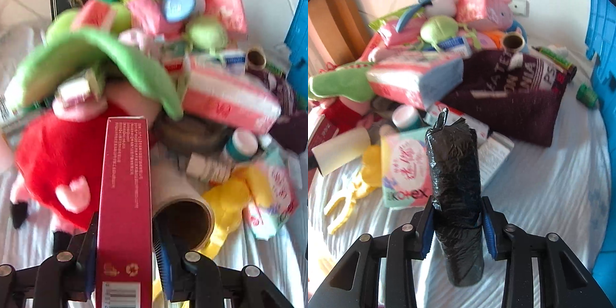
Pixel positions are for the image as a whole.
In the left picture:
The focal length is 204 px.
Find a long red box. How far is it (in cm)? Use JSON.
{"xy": [124, 208], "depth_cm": 9.8}
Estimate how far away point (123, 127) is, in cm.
12.2
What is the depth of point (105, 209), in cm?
9.9
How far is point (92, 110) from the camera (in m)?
0.158
